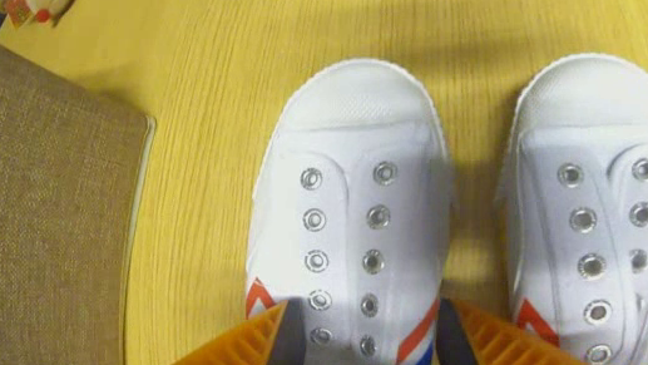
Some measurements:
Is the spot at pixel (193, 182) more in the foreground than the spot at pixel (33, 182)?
No
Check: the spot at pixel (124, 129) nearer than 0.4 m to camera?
Yes
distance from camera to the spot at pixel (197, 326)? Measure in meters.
0.235 m
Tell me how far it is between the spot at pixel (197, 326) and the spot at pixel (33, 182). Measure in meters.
0.139 m
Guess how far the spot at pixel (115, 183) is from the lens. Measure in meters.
0.254 m
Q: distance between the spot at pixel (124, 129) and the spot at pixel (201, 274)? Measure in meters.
0.121 m
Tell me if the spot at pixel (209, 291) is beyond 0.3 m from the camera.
No
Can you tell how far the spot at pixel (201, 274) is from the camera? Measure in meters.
0.240 m
